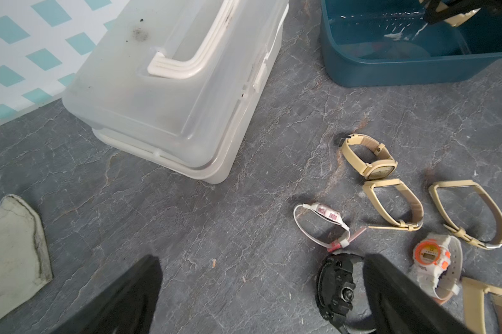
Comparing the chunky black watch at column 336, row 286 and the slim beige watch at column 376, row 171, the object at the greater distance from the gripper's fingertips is the slim beige watch.
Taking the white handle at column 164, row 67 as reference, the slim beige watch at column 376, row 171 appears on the right side in the photo.
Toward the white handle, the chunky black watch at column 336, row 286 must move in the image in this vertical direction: up.
